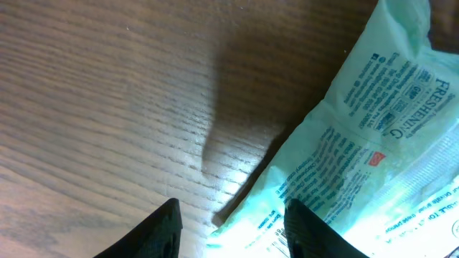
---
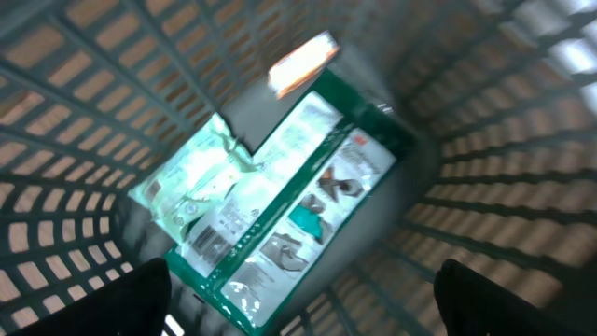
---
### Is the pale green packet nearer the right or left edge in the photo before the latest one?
right

